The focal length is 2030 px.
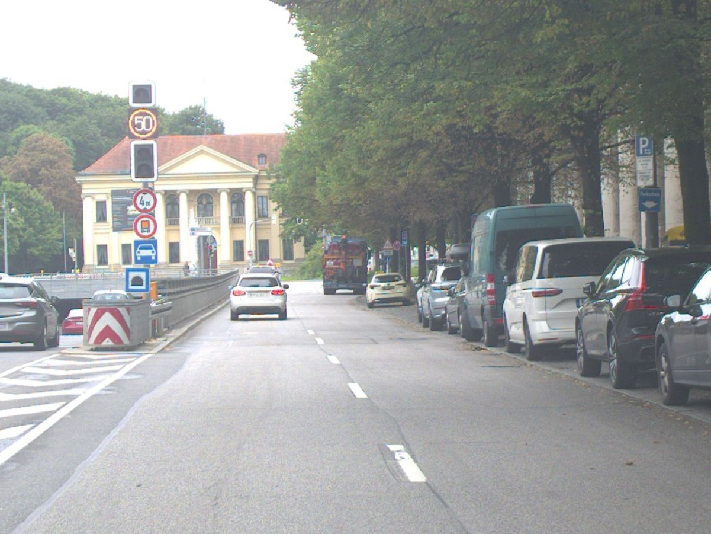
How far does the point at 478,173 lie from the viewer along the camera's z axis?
67.6m

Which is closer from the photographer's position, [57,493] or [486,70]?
[57,493]

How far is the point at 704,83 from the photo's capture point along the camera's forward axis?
29.5 meters

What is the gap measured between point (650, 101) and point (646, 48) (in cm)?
310

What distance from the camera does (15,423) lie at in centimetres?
1994

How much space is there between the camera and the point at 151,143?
48.5 meters

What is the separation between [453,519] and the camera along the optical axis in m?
12.4

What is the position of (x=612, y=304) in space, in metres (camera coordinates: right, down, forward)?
(3.26, 0.48, 25.84)

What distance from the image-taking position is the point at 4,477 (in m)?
14.8

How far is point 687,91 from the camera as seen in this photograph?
2990 cm

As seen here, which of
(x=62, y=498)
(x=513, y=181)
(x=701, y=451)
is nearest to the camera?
(x=62, y=498)

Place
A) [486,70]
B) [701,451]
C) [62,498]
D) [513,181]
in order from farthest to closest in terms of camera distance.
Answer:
[513,181] > [486,70] > [701,451] > [62,498]

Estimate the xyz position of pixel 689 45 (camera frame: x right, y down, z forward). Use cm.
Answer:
(483, -317, 2949)

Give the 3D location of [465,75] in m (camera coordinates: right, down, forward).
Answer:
(1.84, -3.20, 34.19)

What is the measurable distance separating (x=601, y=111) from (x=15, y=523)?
3287cm

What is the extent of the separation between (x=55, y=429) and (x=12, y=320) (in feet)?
64.0

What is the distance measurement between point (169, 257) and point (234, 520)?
120ft

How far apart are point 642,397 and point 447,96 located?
360 inches

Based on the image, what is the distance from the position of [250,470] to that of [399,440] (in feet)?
9.79

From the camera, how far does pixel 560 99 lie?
40.5m

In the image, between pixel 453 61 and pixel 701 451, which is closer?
pixel 701 451

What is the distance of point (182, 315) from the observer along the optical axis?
155ft
